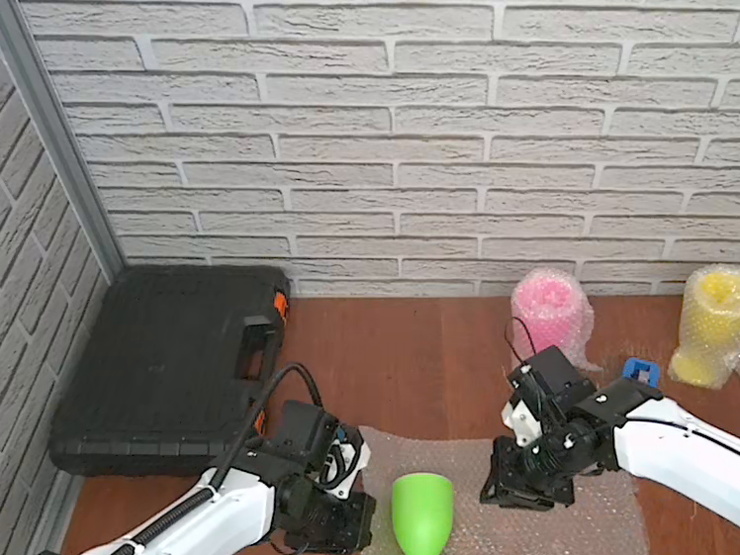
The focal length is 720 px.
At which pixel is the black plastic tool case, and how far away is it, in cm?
(168, 375), 103.0 cm
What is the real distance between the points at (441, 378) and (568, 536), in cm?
32.6
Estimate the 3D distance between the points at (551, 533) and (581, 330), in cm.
28.4
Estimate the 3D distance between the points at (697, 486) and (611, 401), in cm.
12.0
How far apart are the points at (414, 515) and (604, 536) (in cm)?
26.0
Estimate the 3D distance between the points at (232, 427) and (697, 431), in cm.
62.8
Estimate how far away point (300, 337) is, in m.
1.177
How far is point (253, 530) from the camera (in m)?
0.617
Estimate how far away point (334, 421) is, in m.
0.763
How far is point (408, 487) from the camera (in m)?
0.938
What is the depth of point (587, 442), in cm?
66.0
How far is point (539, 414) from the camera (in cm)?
74.1
